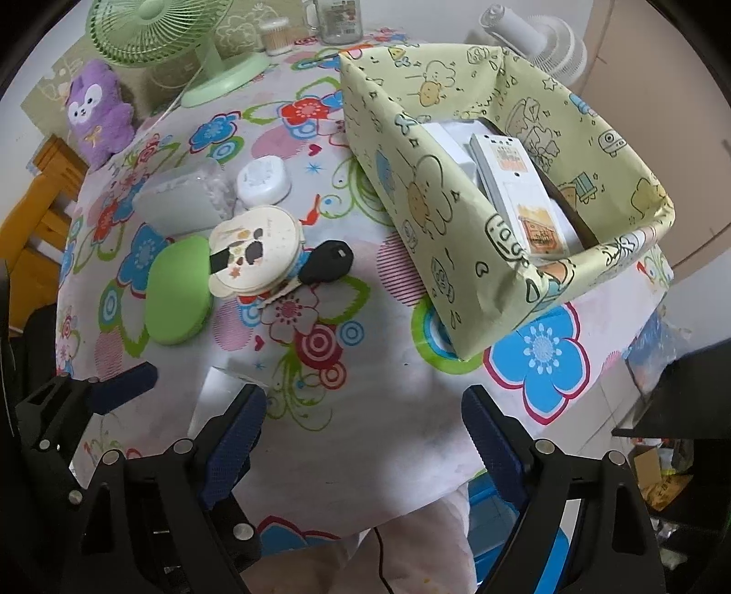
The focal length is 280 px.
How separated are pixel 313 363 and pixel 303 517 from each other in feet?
0.338

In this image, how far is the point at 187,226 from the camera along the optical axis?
205 mm

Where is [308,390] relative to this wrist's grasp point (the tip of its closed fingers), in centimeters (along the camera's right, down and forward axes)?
(-3.5, 1.1, 3.8)

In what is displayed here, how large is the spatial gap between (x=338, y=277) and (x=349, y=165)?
0.361 ft

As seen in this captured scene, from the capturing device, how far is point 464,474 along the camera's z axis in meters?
0.144

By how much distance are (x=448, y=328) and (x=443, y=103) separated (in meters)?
0.194

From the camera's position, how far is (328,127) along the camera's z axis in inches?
9.38

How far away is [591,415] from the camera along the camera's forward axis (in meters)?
0.786

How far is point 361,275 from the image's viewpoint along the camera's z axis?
0.186 m

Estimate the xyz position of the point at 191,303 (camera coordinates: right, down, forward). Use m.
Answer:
(-0.129, -0.007, 0.184)

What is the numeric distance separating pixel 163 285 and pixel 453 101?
295 millimetres

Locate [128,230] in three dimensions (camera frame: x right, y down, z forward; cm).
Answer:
(-27.1, -9.5, 22.9)

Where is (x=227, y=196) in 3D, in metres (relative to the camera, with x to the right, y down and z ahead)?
(-0.114, -0.097, 0.202)

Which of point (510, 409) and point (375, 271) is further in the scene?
point (375, 271)

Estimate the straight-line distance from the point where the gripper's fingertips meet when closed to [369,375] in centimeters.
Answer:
3.8

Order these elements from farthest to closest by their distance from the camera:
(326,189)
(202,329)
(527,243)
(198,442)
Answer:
(326,189) → (202,329) → (527,243) → (198,442)

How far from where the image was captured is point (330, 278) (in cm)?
18.2

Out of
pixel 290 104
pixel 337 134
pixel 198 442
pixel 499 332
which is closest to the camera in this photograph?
pixel 198 442

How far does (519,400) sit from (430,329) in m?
0.076

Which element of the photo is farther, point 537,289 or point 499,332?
point 499,332

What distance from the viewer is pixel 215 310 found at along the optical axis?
188 mm

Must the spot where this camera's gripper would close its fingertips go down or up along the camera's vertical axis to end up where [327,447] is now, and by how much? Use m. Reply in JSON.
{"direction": "down", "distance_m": 0.044}

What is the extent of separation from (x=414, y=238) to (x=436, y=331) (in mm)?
59

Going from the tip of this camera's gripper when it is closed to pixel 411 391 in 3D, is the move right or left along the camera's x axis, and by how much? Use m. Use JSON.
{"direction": "right", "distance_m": 0.028}

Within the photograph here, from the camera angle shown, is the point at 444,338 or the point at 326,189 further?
the point at 326,189

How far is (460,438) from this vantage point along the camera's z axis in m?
0.151

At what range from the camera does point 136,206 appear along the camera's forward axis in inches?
6.60
